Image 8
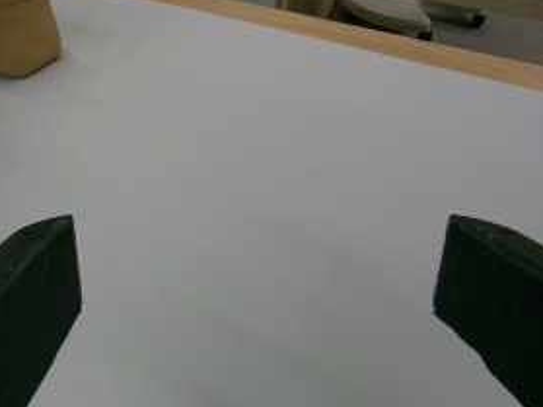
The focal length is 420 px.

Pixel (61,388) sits 6.4 in from the camera.
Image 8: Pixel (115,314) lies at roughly 7.4 in from the camera.
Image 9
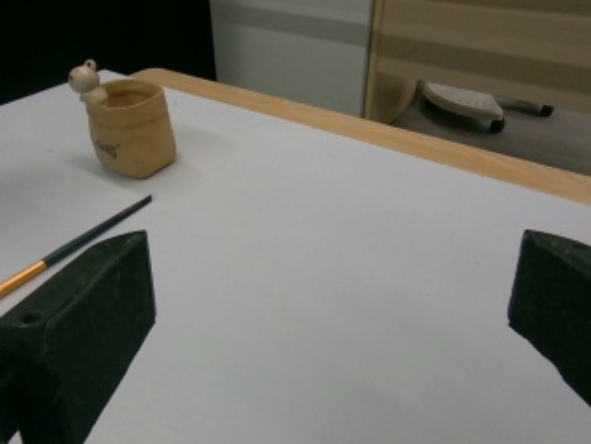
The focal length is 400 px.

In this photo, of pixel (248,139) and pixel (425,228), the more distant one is pixel (248,139).
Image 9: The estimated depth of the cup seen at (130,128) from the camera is 14.5 in.
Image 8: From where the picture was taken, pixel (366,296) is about 8.1 in away.
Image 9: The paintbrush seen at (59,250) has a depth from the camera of 12.5 in.
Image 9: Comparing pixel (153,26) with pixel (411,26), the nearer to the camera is pixel (153,26).
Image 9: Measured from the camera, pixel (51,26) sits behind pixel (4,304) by 24.3 in.
